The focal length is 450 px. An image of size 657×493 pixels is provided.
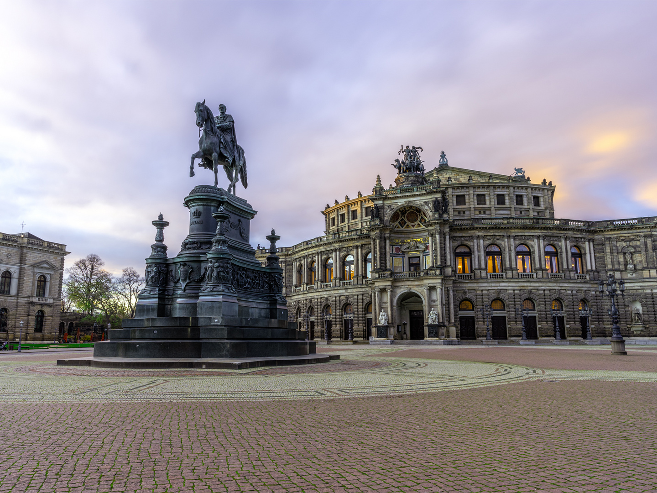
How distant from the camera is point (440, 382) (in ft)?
34.6

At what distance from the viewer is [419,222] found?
52.5 metres

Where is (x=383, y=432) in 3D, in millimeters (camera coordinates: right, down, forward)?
(667, 2250, 5443)

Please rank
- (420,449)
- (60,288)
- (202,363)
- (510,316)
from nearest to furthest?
(420,449), (202,363), (510,316), (60,288)

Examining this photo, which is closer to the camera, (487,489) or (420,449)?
(487,489)

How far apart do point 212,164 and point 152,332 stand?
744cm

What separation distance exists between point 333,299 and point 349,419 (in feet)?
167

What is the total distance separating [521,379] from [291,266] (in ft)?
179

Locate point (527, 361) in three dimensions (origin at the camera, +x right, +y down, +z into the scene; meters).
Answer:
(8.03, 4.63, 18.38)

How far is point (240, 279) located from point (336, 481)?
1322 cm

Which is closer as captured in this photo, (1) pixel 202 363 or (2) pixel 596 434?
(2) pixel 596 434

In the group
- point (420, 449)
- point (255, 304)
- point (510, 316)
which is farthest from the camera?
point (510, 316)

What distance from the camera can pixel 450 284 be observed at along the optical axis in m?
47.9

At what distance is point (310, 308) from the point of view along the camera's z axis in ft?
197

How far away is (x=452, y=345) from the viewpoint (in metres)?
42.5

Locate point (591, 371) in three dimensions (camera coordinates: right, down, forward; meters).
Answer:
(7.87, 3.74, 13.71)

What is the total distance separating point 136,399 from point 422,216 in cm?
4716

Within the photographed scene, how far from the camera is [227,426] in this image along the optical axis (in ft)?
18.7

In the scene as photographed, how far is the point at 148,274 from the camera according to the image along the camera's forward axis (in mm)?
16082

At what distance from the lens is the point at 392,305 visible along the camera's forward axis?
4869cm

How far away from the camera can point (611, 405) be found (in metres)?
7.56

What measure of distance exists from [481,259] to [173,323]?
140 ft

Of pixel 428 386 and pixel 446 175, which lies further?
pixel 446 175
